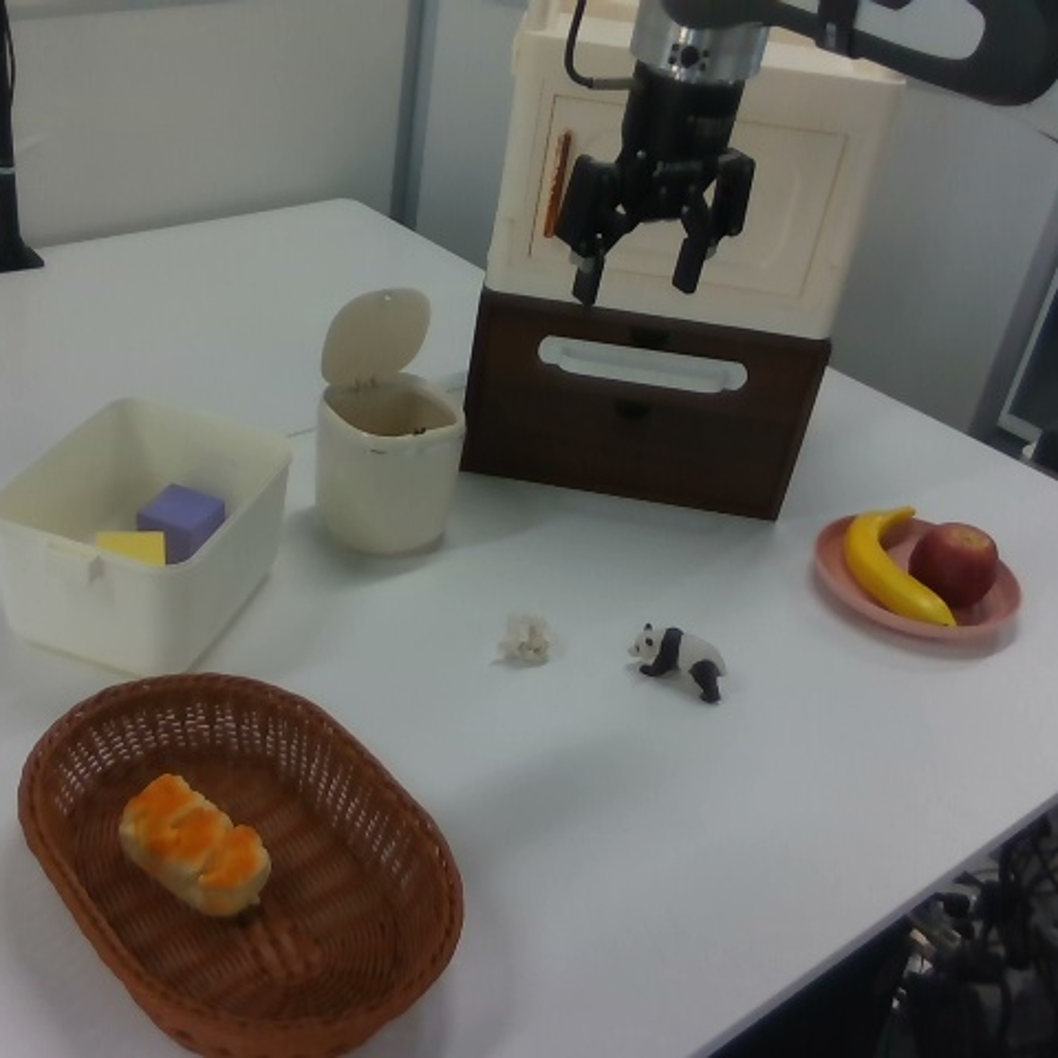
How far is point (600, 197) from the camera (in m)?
0.92
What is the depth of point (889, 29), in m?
0.66
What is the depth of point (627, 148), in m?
0.93
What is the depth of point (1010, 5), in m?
0.62
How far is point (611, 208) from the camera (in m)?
0.96
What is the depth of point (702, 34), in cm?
85.5
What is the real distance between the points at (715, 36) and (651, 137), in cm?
7.8
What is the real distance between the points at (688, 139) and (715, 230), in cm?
10.3
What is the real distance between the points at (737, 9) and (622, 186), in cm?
21.2
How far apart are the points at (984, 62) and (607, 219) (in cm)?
33.9
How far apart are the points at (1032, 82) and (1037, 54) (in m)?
0.01
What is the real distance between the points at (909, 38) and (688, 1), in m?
0.13
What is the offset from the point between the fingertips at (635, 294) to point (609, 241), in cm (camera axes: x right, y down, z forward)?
-2.9, -2.8, -5.5
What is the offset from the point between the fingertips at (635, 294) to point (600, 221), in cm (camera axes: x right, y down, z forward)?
-3.3, -4.4, -4.3
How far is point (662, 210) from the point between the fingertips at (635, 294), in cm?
7.1
